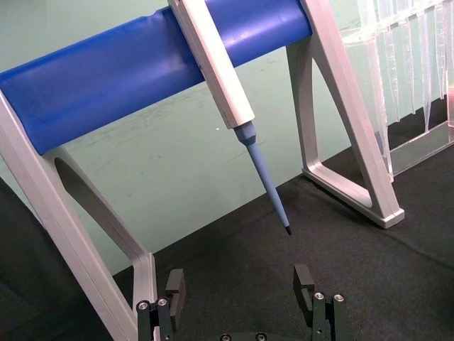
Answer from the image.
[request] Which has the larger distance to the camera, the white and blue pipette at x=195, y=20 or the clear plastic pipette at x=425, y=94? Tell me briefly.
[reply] It's the clear plastic pipette.
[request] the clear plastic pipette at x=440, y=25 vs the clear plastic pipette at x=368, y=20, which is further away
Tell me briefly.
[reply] The clear plastic pipette at x=440, y=25 is further.
